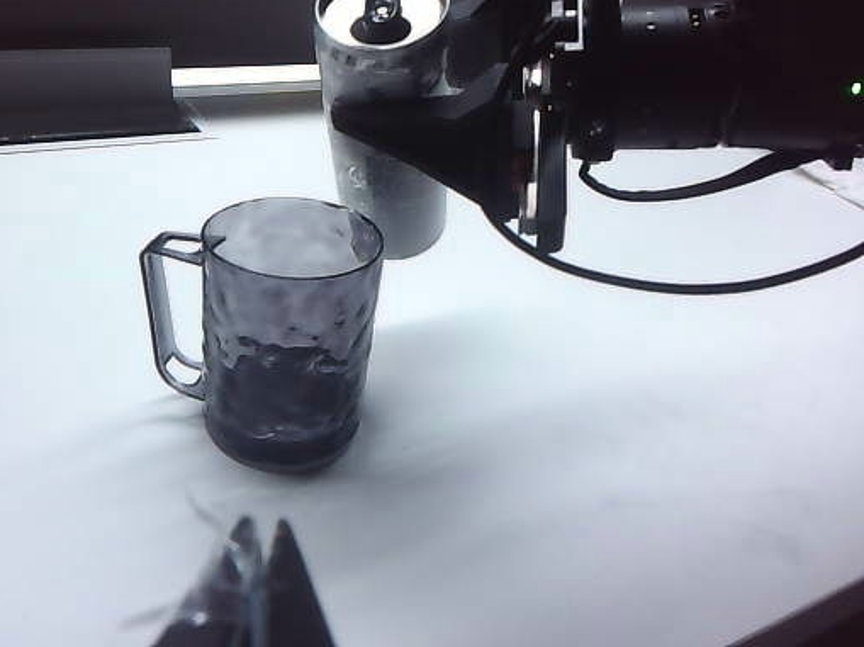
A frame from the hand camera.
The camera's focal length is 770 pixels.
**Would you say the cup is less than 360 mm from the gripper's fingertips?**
yes

